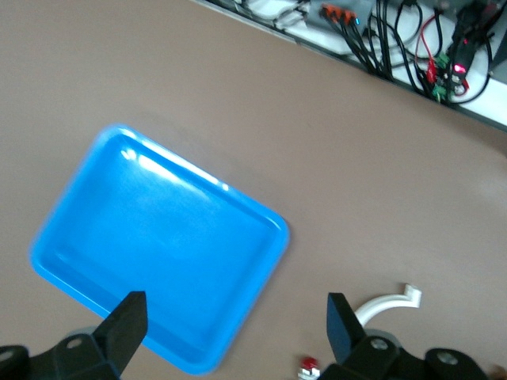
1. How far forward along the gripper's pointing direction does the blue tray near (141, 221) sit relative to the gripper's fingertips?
0.321 meters or so.
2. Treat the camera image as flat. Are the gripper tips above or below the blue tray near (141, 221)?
In the camera image, the gripper tips are below the blue tray near (141, 221).
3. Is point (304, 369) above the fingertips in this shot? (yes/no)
No.
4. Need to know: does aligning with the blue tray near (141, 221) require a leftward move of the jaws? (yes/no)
Yes.
